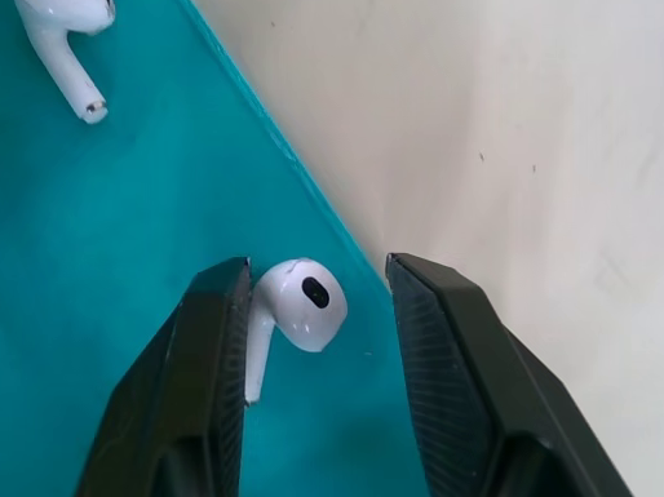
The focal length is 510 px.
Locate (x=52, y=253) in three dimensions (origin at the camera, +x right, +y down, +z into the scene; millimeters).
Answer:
(-67, 1, 117)

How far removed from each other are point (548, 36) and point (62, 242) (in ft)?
0.43

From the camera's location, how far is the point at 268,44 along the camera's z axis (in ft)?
0.40

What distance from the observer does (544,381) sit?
2.62 inches

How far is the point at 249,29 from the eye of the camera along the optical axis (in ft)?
0.40

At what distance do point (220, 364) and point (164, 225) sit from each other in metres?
0.06

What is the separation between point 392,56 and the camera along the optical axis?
0.420 feet

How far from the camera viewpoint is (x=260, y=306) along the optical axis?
0.343 ft

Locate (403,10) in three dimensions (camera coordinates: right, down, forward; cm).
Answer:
(1.8, -6.0, 12.9)

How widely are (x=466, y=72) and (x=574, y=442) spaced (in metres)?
0.10

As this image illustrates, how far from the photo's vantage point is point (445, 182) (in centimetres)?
12.7

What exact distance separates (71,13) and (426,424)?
0.11m

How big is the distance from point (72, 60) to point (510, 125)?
0.346 feet

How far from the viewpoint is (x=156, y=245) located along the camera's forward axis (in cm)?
11.8

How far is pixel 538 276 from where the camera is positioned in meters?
0.13

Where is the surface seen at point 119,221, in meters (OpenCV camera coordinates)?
(-0.050, -0.006, 0.118)

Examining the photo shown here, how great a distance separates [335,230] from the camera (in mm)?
121
